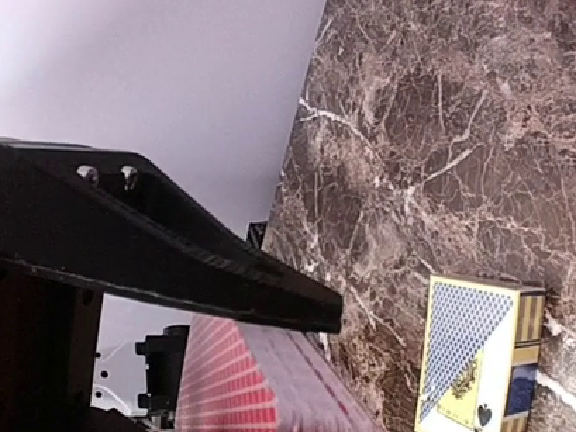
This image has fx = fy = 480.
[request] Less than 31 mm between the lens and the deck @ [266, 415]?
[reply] no
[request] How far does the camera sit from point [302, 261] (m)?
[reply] about 0.464 m
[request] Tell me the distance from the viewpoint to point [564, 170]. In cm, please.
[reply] about 19.1 cm
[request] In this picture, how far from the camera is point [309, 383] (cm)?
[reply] about 7.5 cm
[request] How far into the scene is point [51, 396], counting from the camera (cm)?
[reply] about 13.3 cm
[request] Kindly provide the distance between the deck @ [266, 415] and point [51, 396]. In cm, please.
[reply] about 10.1 cm
